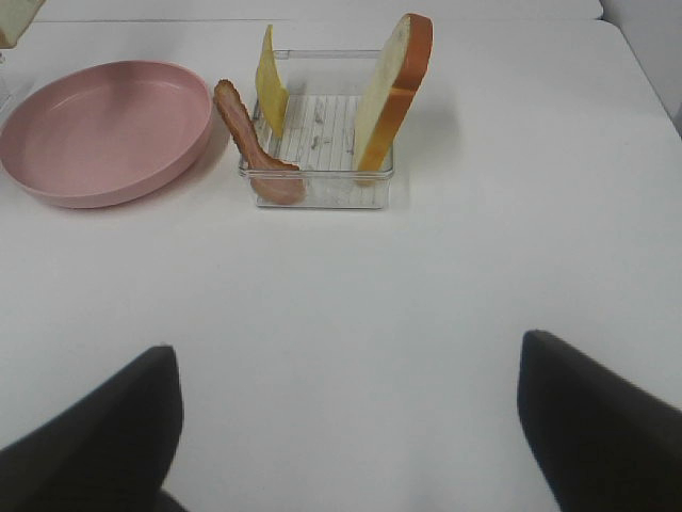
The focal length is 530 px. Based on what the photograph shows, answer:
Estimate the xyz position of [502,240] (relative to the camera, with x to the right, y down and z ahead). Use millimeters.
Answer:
(136, 3, 449)

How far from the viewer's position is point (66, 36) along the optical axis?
0.684 metres

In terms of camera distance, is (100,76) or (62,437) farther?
(100,76)

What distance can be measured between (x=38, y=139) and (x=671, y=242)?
0.593 m

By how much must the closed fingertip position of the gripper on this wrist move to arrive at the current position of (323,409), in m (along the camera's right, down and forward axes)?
(-0.012, 0.085, 0.241)

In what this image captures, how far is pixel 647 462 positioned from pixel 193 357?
13.94 inches

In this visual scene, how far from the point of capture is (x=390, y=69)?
443 millimetres

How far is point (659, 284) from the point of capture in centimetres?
41.6

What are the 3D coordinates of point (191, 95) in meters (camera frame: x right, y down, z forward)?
(-0.160, -0.151, 0.571)

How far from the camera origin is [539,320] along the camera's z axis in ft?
1.308

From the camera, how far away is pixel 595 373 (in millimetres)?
96

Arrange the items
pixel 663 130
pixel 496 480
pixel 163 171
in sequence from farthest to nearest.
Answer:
1. pixel 663 130
2. pixel 163 171
3. pixel 496 480

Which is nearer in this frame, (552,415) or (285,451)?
(552,415)

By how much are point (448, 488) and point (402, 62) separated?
30.1 cm

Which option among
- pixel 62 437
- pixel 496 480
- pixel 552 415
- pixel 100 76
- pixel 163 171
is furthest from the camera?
pixel 100 76

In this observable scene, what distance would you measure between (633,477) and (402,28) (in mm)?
419

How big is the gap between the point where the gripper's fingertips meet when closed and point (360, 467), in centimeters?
24.5

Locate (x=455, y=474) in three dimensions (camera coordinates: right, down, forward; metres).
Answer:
(0.071, 0.147, 0.332)

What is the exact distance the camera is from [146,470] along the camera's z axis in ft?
0.330

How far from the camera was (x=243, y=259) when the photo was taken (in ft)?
1.466

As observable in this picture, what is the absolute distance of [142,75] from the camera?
59.4 centimetres

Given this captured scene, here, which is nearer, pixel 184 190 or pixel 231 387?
pixel 231 387

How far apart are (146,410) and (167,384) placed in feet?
0.036

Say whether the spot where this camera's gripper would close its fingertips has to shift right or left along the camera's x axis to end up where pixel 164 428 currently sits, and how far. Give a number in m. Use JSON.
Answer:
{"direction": "left", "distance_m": 0.036}

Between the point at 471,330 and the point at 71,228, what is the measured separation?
13.90 inches

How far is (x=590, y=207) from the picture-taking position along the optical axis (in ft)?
1.540

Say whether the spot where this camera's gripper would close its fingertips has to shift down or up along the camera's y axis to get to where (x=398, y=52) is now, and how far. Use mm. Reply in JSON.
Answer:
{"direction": "up", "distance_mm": 180}
